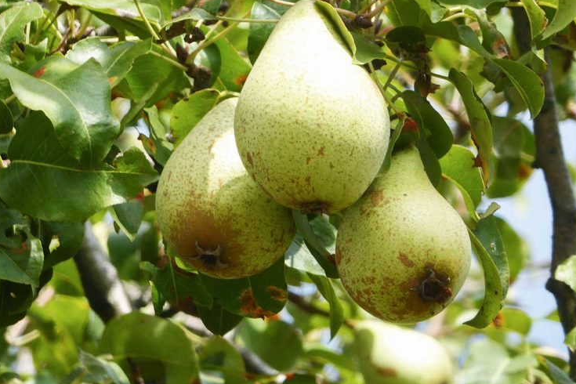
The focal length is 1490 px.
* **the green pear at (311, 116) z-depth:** 0.610 m
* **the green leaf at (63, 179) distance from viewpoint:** 0.703 m
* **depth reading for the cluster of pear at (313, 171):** 0.611 m
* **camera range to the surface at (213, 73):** 0.805 m
